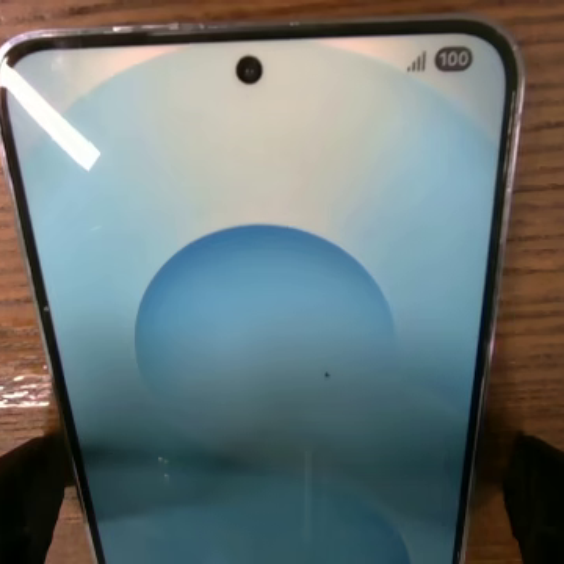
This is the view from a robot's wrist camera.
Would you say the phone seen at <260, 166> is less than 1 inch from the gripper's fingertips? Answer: no
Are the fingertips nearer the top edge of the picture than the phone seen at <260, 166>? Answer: no
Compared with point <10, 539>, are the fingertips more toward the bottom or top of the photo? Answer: top
